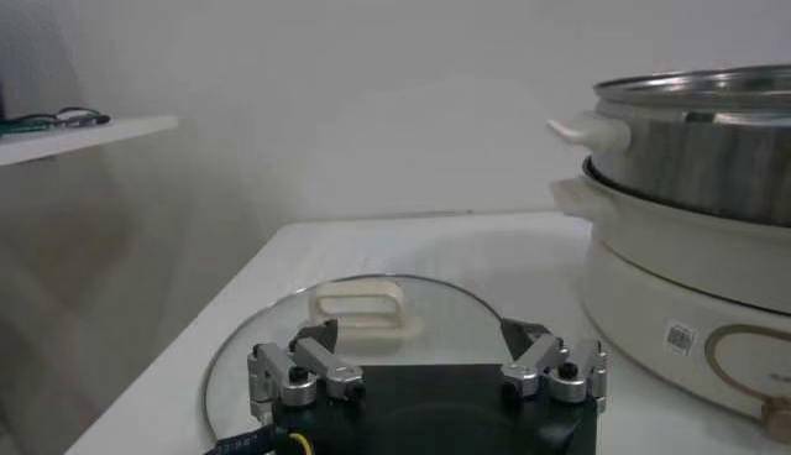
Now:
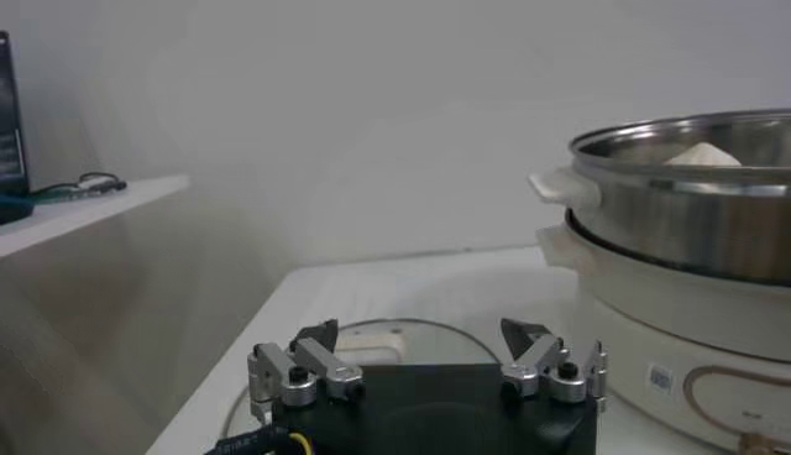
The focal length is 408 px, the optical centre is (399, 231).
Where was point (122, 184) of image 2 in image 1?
[105, 118]
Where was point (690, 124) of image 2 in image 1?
[726, 78]
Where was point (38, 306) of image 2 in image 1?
[20, 249]
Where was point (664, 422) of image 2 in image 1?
[676, 384]
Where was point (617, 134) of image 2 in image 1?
[646, 84]
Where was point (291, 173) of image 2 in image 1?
[288, 121]
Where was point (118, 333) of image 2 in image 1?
[103, 282]
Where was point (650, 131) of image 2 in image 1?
[682, 84]
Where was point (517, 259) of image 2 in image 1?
[520, 223]
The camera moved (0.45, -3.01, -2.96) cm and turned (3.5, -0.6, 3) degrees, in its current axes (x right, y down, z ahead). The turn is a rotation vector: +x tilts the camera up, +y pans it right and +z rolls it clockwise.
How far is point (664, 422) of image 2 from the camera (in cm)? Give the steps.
Same point in image 1: (676, 384)
Lens distortion: small
With the camera's turn undone = (676, 384) rotated by (-3.5, 0.6, -3) degrees = (698, 399)
Shift in x = 698 − 664 = 34 px
Pixels from centre = 698 − 399 = 299 px
Depth = (focal length × move right − pixels from centre × move ahead) ÷ shift = (408 × 0.45 − 299 × (-2.96)) ÷ 34 = (183.6 − (-885.04)) ÷ 34 = 1068.64 ÷ 34 = 31.4 cm
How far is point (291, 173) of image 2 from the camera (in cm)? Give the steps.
Same point in image 1: (288, 121)
Lens distortion: small
With the camera's turn undone = (288, 121) rotated by (-3.5, 0.6, -3) degrees = (289, 153)
Shift in y = 153 − 173 = -20 px
Pixels from centre = 153 − 231 = -78 px
Depth = (focal length × move down − pixels from centre × move ahead) ÷ shift = (408 × (-3.01) − (-78) × (-2.96)) ÷ (-20) = (-1228.08 − 230.88) ÷ (-20) = -1458.96 ÷ (-20) = 72.9 cm
